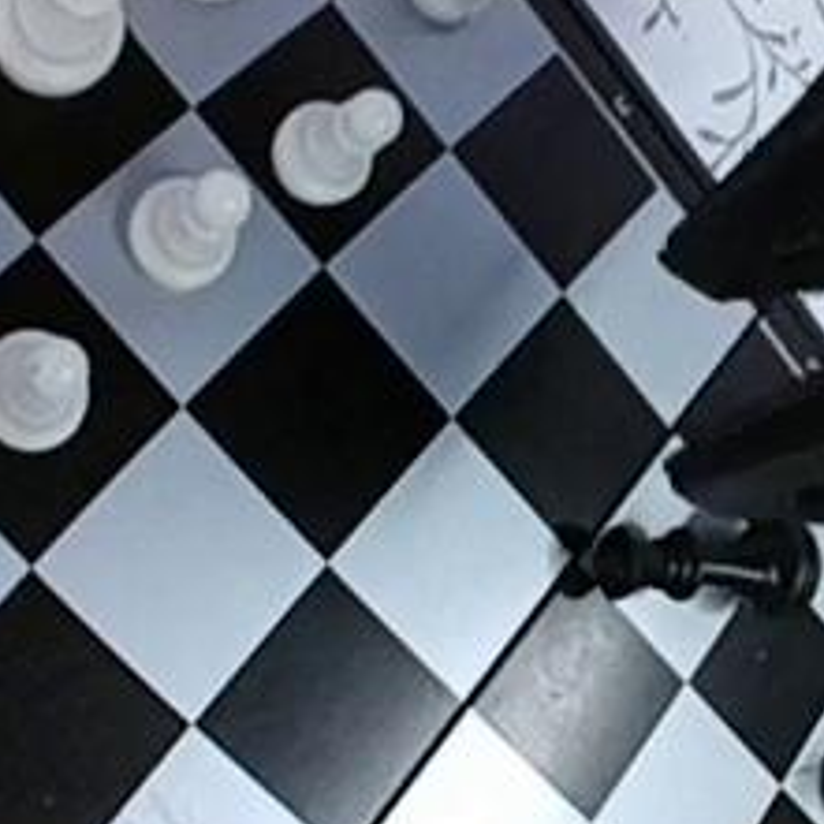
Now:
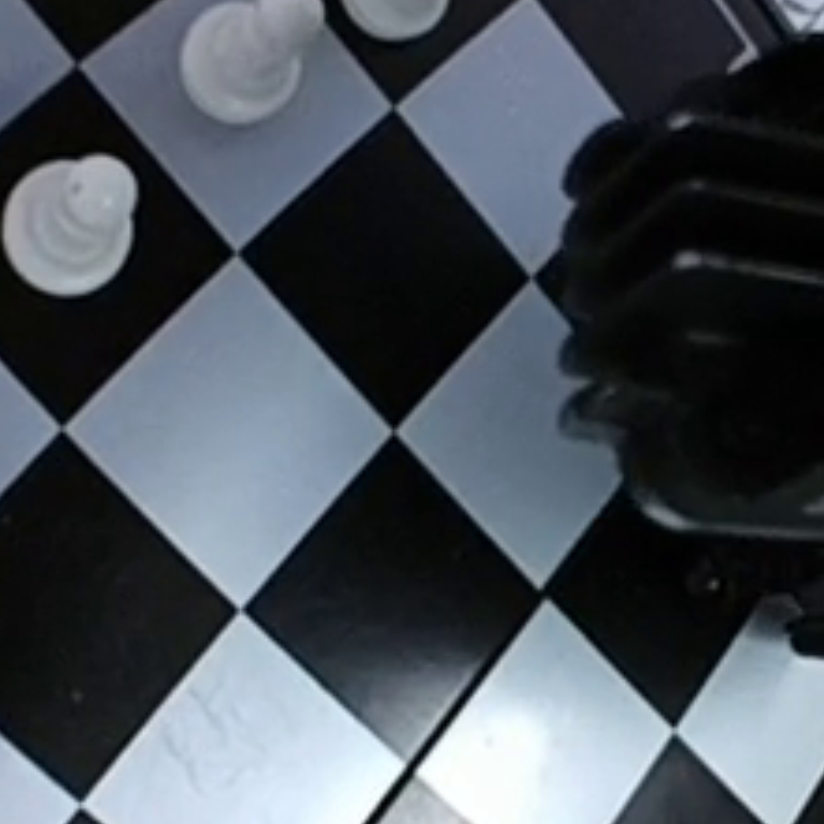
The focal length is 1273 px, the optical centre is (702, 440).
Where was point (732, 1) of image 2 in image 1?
[644, 145]
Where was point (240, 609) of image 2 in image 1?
[191, 724]
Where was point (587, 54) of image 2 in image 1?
[504, 206]
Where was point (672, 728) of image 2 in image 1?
[590, 822]
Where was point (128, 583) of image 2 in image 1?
[91, 702]
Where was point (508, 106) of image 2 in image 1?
[430, 260]
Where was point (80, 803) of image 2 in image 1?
out of view
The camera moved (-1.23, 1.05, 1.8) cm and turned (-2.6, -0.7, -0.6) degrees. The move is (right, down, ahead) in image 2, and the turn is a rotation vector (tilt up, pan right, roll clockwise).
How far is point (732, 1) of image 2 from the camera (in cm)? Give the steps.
Match in image 1: (644, 145)
Lens distortion: too large to triangulate
Depth by eye ≈ 20.9 cm
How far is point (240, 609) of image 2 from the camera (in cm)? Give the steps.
Match in image 1: (191, 724)
Lens distortion: too large to triangulate
Depth by eye ≈ 14.9 cm
